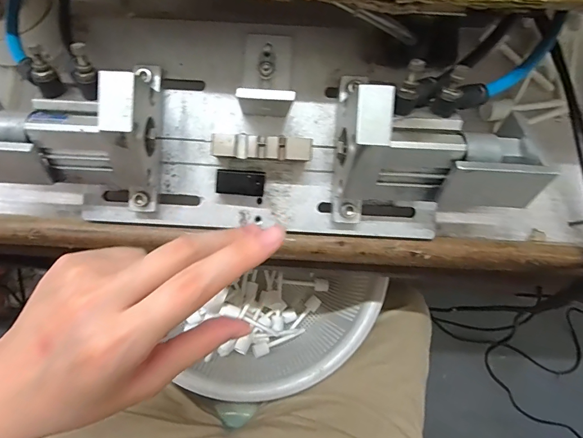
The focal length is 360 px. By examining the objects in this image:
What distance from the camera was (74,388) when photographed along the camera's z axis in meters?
0.15

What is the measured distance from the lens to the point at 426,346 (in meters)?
0.52

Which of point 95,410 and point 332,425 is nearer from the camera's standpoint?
point 95,410

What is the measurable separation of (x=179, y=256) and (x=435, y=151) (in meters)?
0.17

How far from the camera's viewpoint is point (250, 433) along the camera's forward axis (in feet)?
1.32

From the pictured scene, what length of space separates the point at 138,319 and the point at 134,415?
0.31 m

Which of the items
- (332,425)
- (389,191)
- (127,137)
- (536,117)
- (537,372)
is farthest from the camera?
(537,372)

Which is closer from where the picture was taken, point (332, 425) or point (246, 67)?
point (246, 67)

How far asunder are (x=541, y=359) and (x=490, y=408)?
0.621 feet

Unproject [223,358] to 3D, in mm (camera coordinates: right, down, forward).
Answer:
(-96, 189, 508)

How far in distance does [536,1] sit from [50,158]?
0.989ft

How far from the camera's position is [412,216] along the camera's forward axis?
29.9cm

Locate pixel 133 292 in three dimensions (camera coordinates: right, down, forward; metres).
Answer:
(-0.069, 0.032, 0.155)

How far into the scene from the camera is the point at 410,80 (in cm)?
21.6

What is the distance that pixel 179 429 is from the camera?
1.296 feet

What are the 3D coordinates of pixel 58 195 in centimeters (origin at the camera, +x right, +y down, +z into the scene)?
(-19.9, -2.0, 29.1)

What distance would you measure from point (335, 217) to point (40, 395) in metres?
0.21

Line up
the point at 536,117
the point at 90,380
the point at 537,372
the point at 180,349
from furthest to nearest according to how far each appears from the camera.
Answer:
the point at 537,372
the point at 536,117
the point at 180,349
the point at 90,380

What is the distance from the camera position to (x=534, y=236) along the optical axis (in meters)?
0.32

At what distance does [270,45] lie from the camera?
26.6 cm

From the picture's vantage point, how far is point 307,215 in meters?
0.29

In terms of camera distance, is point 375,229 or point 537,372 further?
point 537,372

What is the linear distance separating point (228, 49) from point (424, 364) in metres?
0.45
